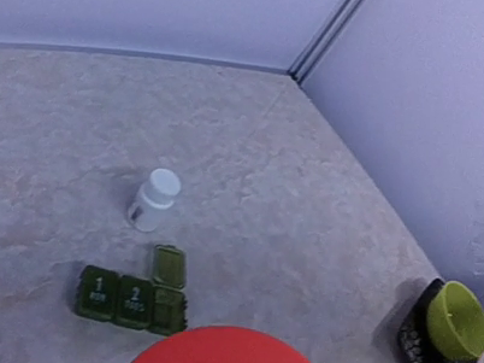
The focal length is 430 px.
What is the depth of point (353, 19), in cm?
77.9
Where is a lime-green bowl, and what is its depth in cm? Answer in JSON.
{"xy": [454, 340], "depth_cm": 43.5}
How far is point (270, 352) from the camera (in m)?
0.084
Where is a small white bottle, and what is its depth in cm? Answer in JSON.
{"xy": [157, 193], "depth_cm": 36.5}
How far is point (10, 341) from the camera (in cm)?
26.9
